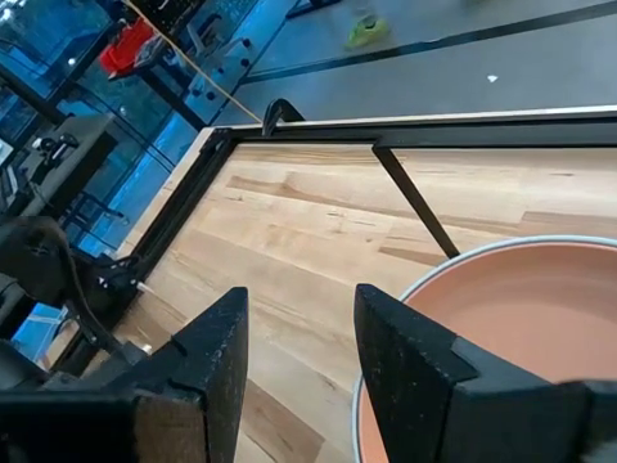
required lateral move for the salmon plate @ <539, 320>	right
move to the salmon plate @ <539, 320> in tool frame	right: 0.139 m, then down: 0.068 m, then forward: 0.096 m
